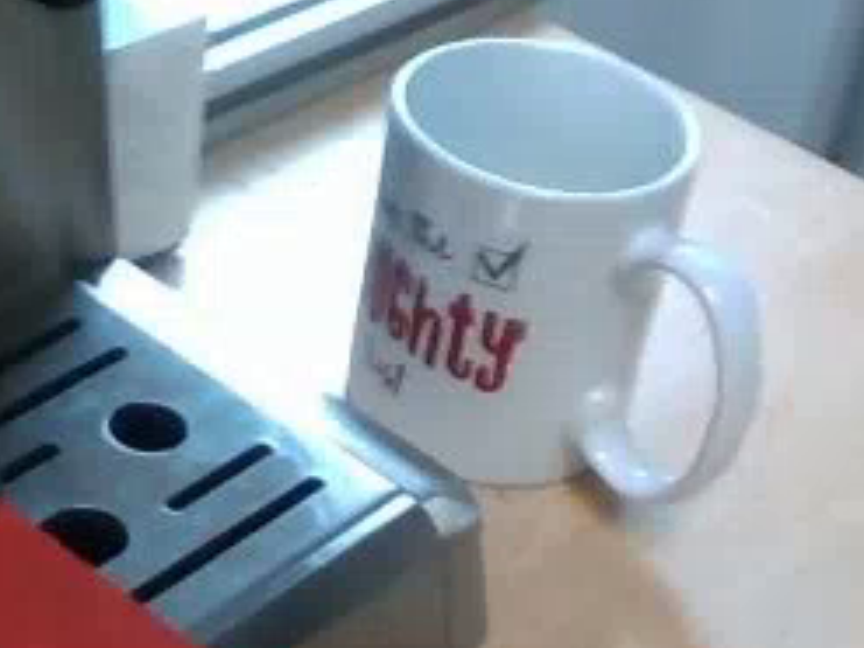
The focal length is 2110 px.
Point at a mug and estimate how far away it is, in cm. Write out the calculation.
Location: (543, 159)
Edge pixels: (539, 480), (604, 55)
Apparent size = sqrt((604 - 539)^2 + (480 - 55)^2) = 430 px
Physical size ≈ 11.7 cm
Distance = focal length * physical size / apparent size = 2110 * 11.7 / 430 = 57.4 cm
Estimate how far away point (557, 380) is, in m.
0.554
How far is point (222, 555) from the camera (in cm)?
45.6
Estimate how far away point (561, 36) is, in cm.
78.9
